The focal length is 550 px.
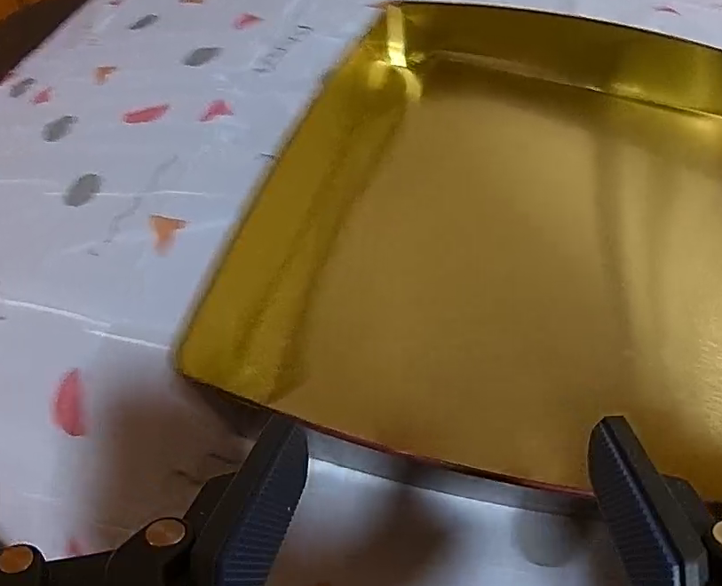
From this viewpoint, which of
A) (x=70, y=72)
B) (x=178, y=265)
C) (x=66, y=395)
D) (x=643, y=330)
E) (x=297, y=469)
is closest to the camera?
(x=297, y=469)

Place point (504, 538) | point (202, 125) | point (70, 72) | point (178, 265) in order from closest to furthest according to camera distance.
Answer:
point (504, 538)
point (178, 265)
point (202, 125)
point (70, 72)

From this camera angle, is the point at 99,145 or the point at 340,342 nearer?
the point at 340,342

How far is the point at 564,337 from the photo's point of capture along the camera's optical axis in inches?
8.94

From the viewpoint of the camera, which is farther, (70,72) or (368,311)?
(70,72)

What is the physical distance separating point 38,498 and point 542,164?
0.32m

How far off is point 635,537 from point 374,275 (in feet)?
0.63

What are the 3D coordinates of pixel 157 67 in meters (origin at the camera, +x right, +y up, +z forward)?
(-0.178, 0.187, 0.413)

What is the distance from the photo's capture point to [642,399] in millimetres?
205

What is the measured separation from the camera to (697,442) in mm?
190

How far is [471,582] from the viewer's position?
7.03 inches

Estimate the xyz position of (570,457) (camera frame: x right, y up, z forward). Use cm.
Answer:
(8.1, -6.6, 19.8)

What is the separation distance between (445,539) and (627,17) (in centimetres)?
41.9

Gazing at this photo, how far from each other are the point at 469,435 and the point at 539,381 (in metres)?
0.04

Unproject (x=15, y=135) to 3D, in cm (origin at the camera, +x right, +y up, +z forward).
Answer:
(-31.4, 13.4, 40.2)

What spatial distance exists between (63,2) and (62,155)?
40.6 cm

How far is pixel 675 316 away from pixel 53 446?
30.8cm

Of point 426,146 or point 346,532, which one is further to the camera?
point 426,146

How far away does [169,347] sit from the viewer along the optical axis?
25.6cm

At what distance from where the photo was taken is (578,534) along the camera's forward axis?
18.0 centimetres

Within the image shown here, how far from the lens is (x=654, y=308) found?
228mm

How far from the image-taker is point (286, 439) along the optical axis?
108 mm

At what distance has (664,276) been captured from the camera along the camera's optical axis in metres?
0.24
